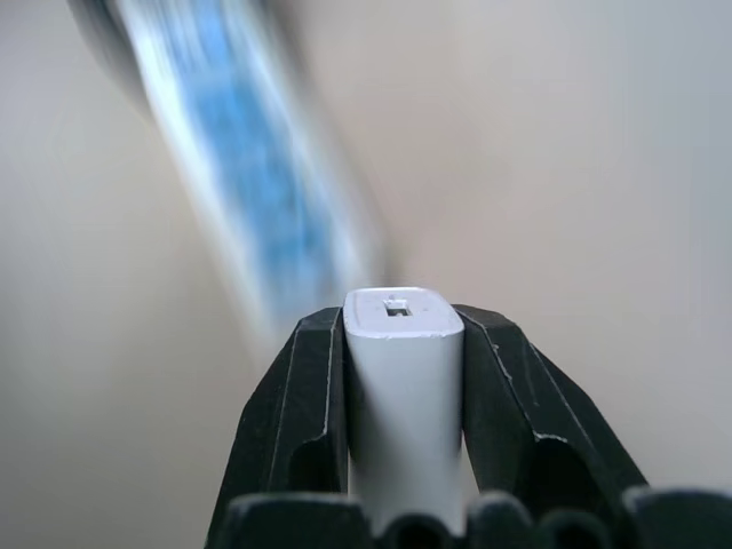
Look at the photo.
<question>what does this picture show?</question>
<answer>a black gripper is holding a white, rounded block-like object with a small rectangular hole in its end, above a plain, blurry surface.</answer>
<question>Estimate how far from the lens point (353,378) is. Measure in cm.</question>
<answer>approx. 8.1 centimetres</answer>
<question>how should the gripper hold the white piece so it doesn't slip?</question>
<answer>keep a steady, moderate squeeze on its two opposite sides, since its surface looks smooth.</answer>
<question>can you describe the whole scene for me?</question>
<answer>two black gripper fingers hold a smooth white object upright in the lower middle of the view. behind it, a long blue and white item lies at a slant, too blurred to make out clearly. the rest of the background is a plain beige-grey surface.</answer>
